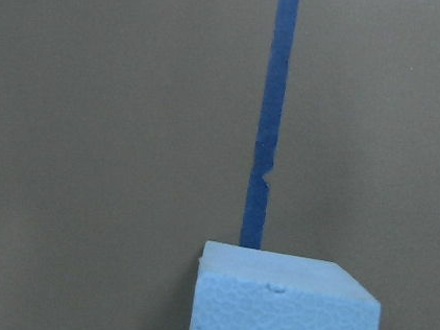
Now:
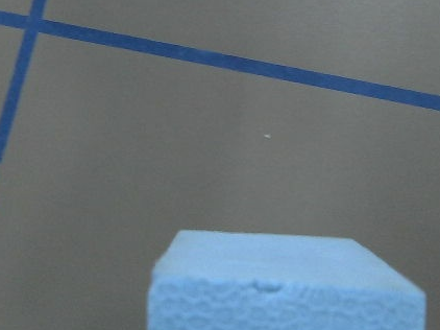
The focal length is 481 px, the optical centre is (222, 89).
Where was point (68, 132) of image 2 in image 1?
[366, 119]
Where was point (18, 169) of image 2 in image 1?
[296, 178]
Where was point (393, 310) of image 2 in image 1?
moved
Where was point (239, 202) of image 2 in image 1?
out of view
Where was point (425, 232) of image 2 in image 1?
out of view
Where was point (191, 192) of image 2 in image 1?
out of view
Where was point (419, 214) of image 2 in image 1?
out of view
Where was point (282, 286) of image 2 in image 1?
moved
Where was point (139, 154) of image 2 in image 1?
out of view
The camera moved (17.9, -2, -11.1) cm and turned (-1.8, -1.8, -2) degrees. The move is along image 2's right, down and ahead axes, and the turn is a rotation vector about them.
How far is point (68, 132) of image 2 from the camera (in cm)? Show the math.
Same point in image 1: (366, 119)
Lens distortion: small
With the camera's turn undone = (366, 119) rotated by (1.8, 1.8, 2) degrees = (381, 109)
Shift in x = 381 - 68 = 313 px
Pixels from centre = 381 - 222 = 159 px
Depth = (focal length × move right - pixels from centre × move ahead) / shift = (481 × 17.9 - 159 × (-11.1)) / 313 = (8609.9 - (-1764.9)) / 313 = 10374.8 / 313 = 33.1 cm
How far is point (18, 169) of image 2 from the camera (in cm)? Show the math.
Same point in image 1: (296, 178)
Lens distortion: small
With the camera's turn undone = (296, 178) rotated by (1.8, 1.8, 2) degrees = (308, 166)
Shift in x = 308 - 18 = 290 px
Pixels from centre = 308 - 222 = 86 px
Depth = (focal length × move right - pixels from centre × move ahead) / shift = (481 × 17.9 - 86 × (-11.1)) / 290 = (8609.9 - (-954.6)) / 290 = 9564.5 / 290 = 33.0 cm
